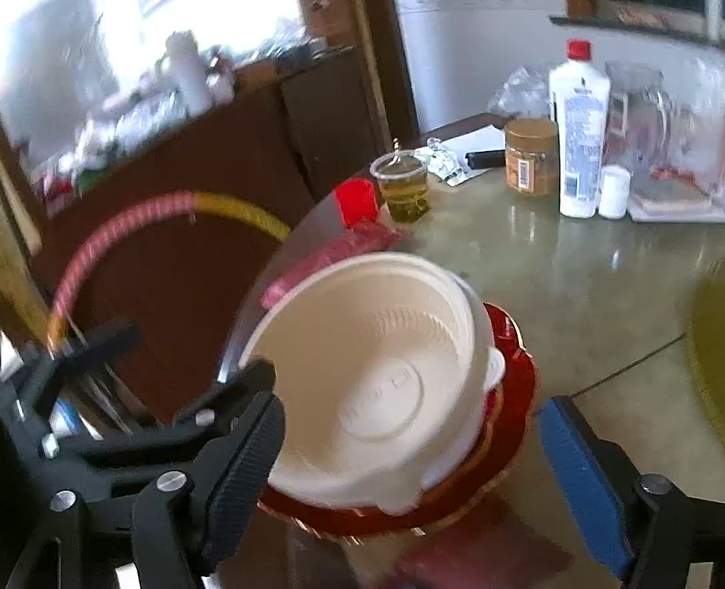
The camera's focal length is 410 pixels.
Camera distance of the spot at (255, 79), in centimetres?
The camera is 115.9 centimetres from the spot at (255, 79).

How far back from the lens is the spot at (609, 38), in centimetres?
Close to 112.7 centimetres.

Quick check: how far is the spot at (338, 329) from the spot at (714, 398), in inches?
~11.5 inches

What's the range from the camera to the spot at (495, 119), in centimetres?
I'd estimate 72.6 centimetres.

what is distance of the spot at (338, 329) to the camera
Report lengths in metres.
0.263 metres or so.

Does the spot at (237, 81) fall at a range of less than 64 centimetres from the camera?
no

